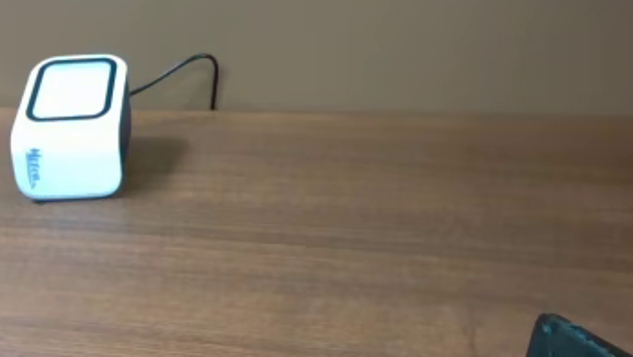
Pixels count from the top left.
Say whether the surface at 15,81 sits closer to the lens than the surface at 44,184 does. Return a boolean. false
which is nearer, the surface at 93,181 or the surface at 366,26 the surface at 93,181
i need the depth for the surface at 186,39 approx. 59.7cm
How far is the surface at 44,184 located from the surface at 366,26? approx. 33.7cm
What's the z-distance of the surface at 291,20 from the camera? approx. 58.4cm
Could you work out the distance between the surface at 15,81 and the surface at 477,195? approx. 50.2cm
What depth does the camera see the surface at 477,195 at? approx. 49.5cm
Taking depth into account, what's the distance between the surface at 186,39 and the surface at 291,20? approx. 11.3cm
